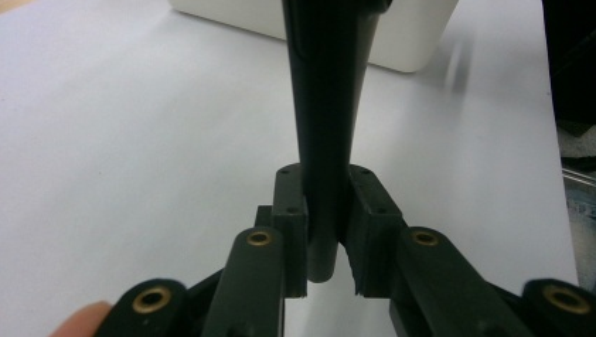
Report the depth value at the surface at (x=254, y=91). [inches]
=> 9.8 inches
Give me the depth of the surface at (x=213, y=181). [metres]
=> 0.190 metres
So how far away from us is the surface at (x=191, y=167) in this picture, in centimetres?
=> 19.6 centimetres
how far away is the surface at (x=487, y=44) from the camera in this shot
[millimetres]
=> 319 millimetres
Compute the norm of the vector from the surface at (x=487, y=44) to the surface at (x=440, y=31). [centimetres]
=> 12.2 centimetres
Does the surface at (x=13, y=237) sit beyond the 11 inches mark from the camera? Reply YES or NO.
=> NO
